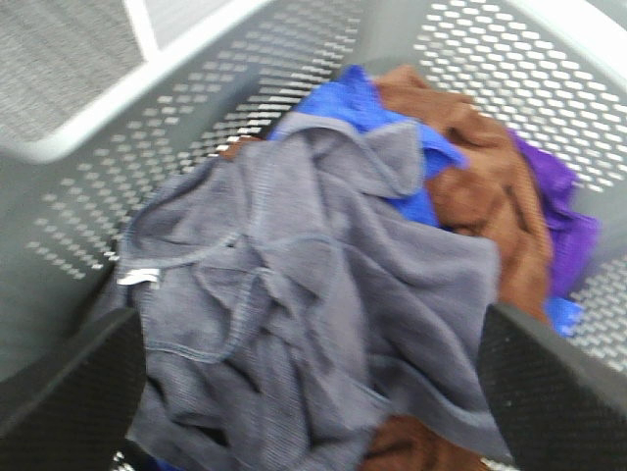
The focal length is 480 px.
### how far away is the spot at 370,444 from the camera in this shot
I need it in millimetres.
about 262 millimetres

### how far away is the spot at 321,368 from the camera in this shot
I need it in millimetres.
about 272 millimetres

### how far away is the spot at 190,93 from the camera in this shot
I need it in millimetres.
about 258 millimetres

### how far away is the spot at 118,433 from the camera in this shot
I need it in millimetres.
about 105 millimetres

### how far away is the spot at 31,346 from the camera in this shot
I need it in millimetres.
about 266 millimetres

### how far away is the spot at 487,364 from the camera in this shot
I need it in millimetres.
about 118 millimetres

